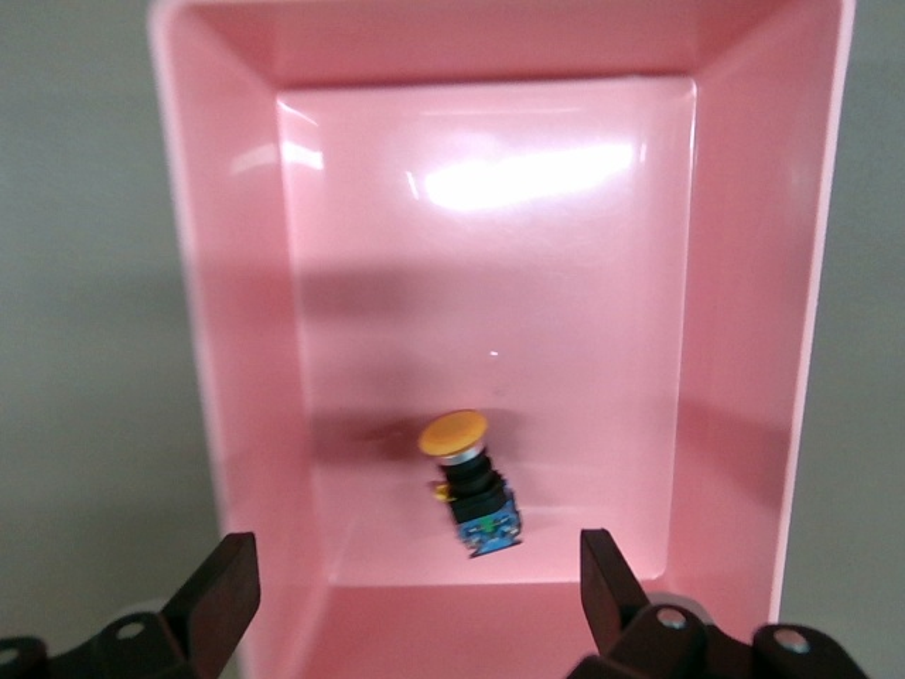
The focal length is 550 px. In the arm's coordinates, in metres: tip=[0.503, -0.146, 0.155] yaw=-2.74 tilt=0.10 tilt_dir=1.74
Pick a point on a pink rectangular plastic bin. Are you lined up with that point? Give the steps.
Pink rectangular plastic bin: at (539, 212)
Going straight down, the gripper lands at: (440, 385)
Error right in the image ≈ 0.055 m
Error up in the image ≈ 0.097 m
Image right, in the arm's axes = (cos(yaw), sin(yaw)) = (cos(-2.74), sin(-2.74)) = (-0.920, -0.391)
Image up, in the arm's axes = (-sin(yaw), cos(yaw)) = (0.391, -0.920)
Move = error right × image right + error up × image up = 0.055 × (-0.920, -0.391) + 0.097 × (0.391, -0.920) = (-0.013, -0.111) m
Target = tip + move = (0.503, -0.146) + (-0.013, -0.111) = (0.490, -0.257) m
Distance to move = √((-0.013)² + (-0.111)²) = 0.112 m
Lined up (within 0.02 m)? 0.112 ≥ 0.02, so no
